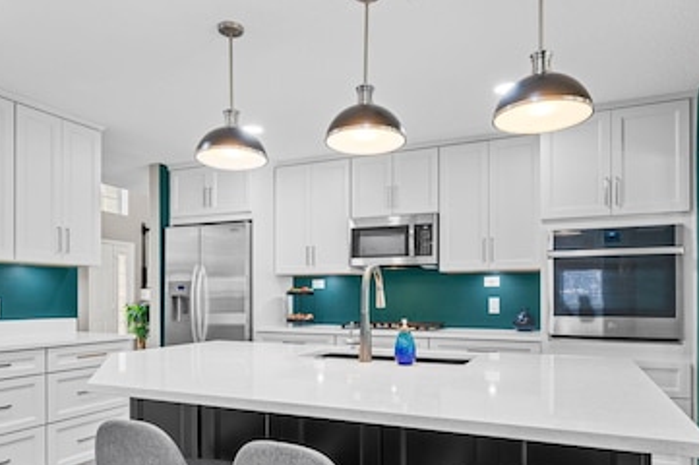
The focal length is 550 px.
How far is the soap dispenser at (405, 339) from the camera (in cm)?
240.8
